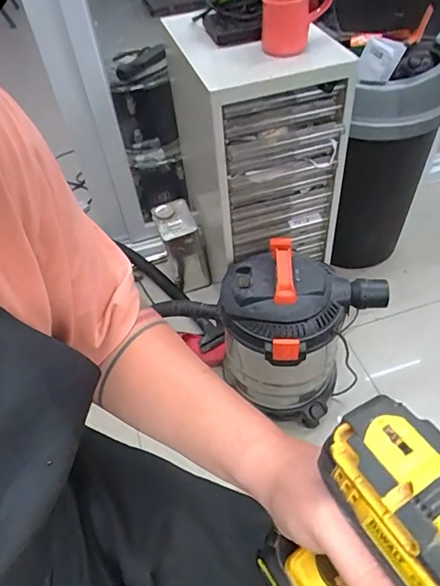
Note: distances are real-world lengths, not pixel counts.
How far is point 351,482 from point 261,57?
861mm

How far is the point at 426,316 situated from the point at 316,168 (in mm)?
696

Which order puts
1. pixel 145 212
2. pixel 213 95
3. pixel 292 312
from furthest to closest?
pixel 145 212, pixel 292 312, pixel 213 95

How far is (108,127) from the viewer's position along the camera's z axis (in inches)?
47.51

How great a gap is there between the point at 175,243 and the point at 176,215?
99 mm

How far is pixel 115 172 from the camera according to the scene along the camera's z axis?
129.5cm

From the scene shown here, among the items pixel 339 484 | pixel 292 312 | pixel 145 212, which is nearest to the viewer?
pixel 339 484

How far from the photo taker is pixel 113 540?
0.387 m

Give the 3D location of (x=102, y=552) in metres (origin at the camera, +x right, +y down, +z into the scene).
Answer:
(-0.100, 0.221, 0.382)

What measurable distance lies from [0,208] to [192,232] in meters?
1.071

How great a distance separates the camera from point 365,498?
211 mm

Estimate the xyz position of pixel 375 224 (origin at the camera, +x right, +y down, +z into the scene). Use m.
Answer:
(0.425, -0.188, 1.229)

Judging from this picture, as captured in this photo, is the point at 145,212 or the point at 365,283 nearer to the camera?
the point at 365,283

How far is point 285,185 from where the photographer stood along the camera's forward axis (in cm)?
99.6

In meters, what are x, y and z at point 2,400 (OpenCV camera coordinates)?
(-0.106, 0.052, 0.218)

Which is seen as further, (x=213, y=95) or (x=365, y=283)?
(x=365, y=283)

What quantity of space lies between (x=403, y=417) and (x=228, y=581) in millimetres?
268

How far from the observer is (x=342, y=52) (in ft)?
2.878

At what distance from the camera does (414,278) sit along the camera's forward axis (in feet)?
4.504

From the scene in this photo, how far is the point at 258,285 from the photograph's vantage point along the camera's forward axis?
90.5cm

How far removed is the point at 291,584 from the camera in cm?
32.1

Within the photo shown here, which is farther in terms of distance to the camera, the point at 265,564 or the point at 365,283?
the point at 365,283
